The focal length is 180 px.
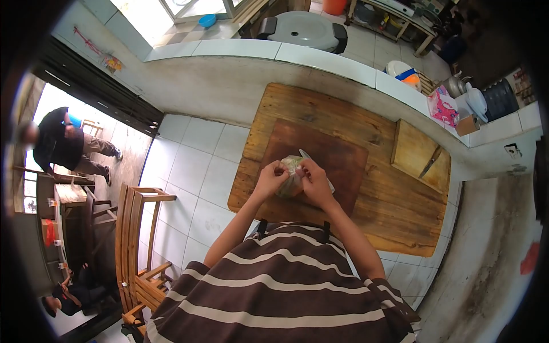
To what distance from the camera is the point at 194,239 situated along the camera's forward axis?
1472 mm

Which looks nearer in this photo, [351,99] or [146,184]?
[351,99]

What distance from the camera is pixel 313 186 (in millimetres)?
442

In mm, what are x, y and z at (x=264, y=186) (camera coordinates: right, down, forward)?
(-34, 20, 448)

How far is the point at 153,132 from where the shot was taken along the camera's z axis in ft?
5.246

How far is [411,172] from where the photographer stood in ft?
2.068

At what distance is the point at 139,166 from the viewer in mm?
1695

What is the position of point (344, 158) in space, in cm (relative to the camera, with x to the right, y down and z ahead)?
(26.4, -8.3, 67.1)

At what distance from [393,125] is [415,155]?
183 mm

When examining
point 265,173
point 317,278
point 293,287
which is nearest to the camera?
point 293,287

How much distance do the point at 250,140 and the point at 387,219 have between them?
691mm

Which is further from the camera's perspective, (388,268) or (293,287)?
(388,268)

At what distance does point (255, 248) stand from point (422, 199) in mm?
831

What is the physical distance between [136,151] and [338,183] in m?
2.366

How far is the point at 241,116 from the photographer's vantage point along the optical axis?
1.323m

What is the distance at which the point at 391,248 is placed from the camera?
2.137ft

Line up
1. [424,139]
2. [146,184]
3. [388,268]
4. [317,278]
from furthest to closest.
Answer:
[146,184], [388,268], [424,139], [317,278]

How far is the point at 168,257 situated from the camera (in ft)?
4.810

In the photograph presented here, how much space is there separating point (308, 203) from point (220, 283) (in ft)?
1.544

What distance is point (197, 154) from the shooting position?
5.142ft

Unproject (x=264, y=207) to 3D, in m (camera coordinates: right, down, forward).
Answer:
(-0.053, 0.112, 0.687)

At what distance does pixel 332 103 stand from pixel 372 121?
200 mm

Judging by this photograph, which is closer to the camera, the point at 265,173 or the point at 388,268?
the point at 265,173
